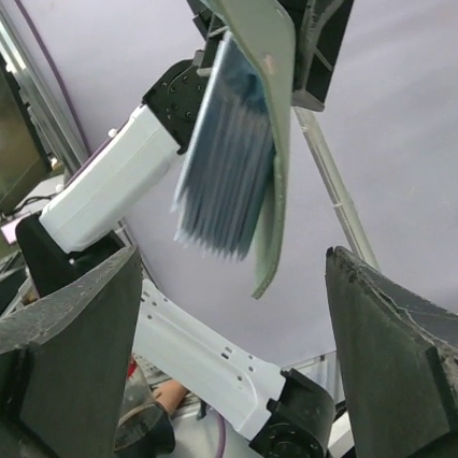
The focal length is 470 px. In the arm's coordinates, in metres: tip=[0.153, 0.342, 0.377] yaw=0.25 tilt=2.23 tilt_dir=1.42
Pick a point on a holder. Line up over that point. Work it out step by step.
Holder: at (235, 157)
Going straight down, the gripper lands at: (232, 253)
Gap right in the picture ≈ 0.015 m
Gap up in the picture ≈ -0.008 m, after correcting for the viewing angle (in raw pixels, the point is above the landing spot)
Picture right, in the arm's axes = (cos(yaw), sin(yaw)) = (cos(0.25), sin(0.25)) = (0.969, 0.247)
Picture up, in the arm's axes = (-sin(yaw), cos(yaw)) = (-0.247, 0.969)
Move = gap right × picture right + gap up × picture up = 0.015 × (0.969, 0.247) + (-0.008) × (-0.247, 0.969) = (0.017, -0.004) m
Target = tip + move = (0.153, 0.342) + (0.017, -0.004) = (0.170, 0.338) m
Distance to move = √(0.017² + (-0.004)²) = 0.017 m
Lined up already (within 0.02 m)? 0.017 < 0.02, so yes
